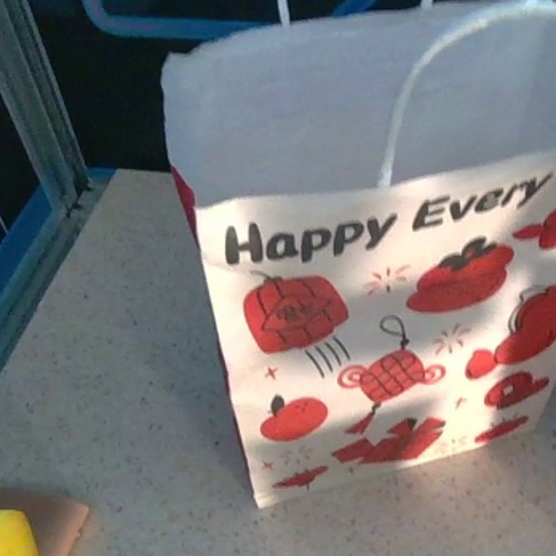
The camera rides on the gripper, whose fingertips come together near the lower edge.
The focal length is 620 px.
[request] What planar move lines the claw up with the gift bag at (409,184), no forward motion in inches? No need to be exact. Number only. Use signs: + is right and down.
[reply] (+1, -1)
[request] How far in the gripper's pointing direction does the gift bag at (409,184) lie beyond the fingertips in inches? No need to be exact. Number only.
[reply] 6
